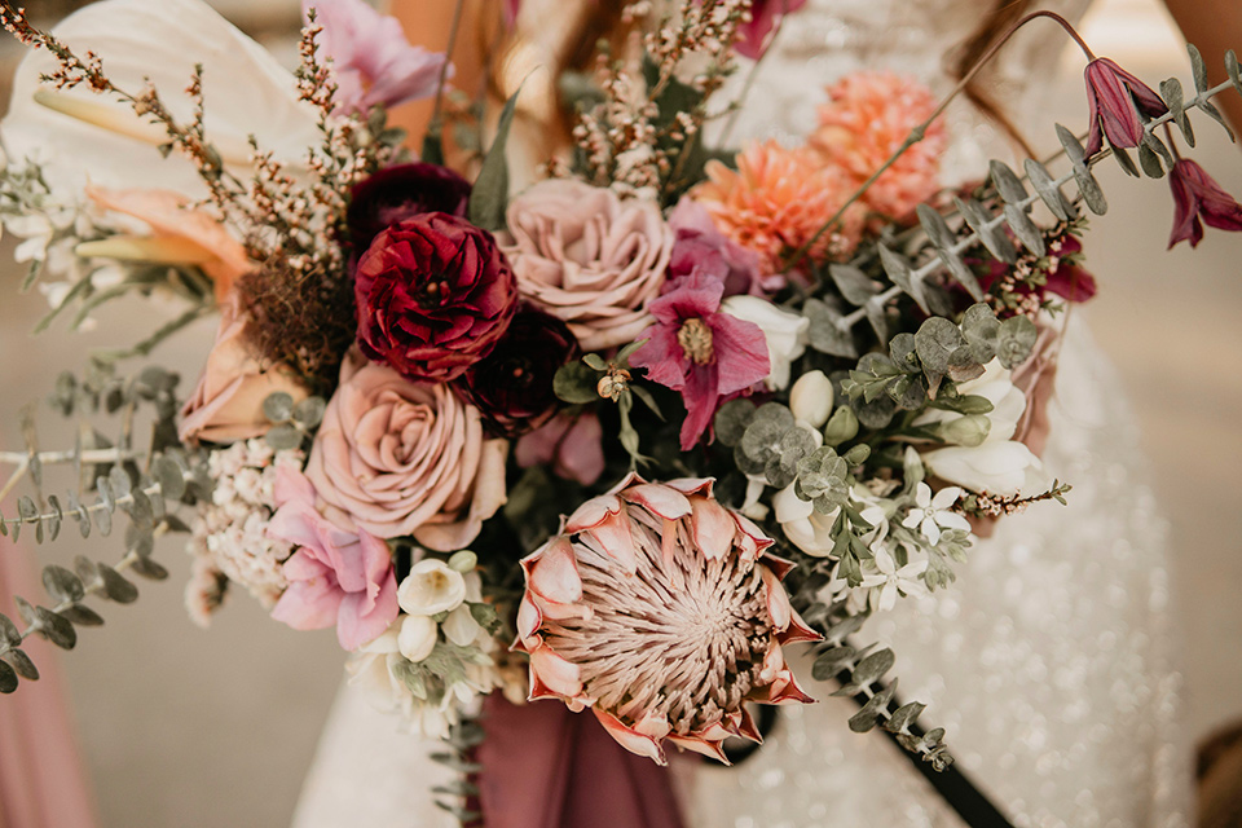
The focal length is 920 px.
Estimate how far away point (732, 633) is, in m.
0.331
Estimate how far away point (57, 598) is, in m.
0.386
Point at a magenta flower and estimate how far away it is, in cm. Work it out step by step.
Pixel: (330, 569)
Edges: (277, 471), (371, 639)
Apparent size = sqrt((371 - 277)**2 + (639 - 471)**2) = 193 px
True size ~ 7.4 cm
Depth = focal length * true size / apparent size = 920 * 7.4 / 193 = 35.3 cm
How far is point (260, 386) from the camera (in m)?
0.381
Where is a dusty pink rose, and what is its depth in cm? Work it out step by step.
Pixel: (405, 458)
Edges: (327, 404), (490, 515)
Apparent size = sqrt((490 - 327)**2 + (515 - 404)**2) = 197 px
True size ~ 7.7 cm
Depth = focal length * true size / apparent size = 920 * 7.7 / 197 = 36.0 cm
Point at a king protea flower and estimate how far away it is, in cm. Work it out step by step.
Pixel: (660, 619)
Edges: (546, 544), (807, 701)
Apparent size = sqrt((807 - 546)**2 + (701 - 544)**2) = 305 px
True size ~ 10.9 cm
Depth = focal length * true size / apparent size = 920 * 10.9 / 305 = 32.9 cm
